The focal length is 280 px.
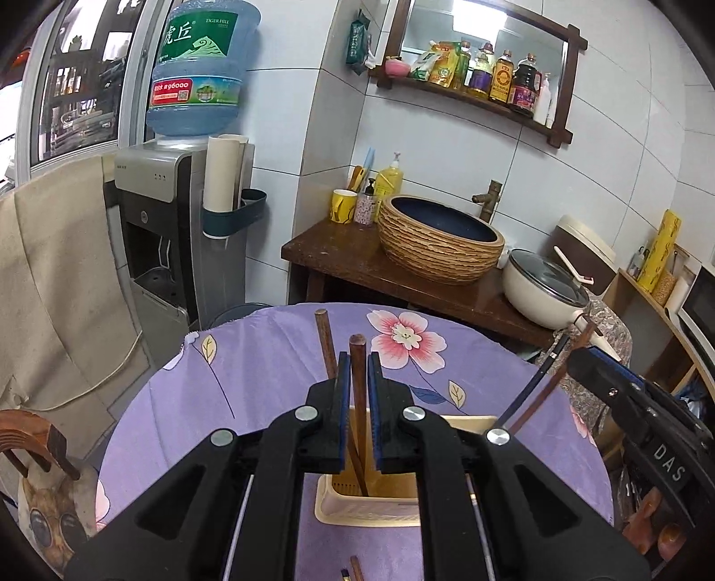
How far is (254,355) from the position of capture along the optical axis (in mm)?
384

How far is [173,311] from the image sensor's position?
0.653m

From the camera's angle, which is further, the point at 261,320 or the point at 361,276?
the point at 361,276

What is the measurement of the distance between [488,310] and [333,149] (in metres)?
0.676

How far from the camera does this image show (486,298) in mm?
702

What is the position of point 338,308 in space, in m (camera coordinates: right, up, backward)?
(-0.036, -0.036, -0.517)

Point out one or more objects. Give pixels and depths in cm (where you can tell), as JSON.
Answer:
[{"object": "yellow basket", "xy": [367, 507], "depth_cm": 14.7}, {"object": "brown chopstick", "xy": [357, 384]}]

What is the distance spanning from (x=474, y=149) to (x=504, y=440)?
103.9cm

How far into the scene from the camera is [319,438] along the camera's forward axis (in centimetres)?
7.1

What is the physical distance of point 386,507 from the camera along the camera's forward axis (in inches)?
5.76

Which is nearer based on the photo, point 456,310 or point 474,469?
point 474,469

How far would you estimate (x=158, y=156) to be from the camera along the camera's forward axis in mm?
440

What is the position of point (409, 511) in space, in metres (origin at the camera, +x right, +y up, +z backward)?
(0.040, -0.172, -0.159)

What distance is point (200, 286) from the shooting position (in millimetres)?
674

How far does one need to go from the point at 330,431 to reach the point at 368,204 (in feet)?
2.988

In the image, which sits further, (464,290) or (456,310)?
(464,290)

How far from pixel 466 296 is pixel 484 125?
0.647 meters

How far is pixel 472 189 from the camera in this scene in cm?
92.4
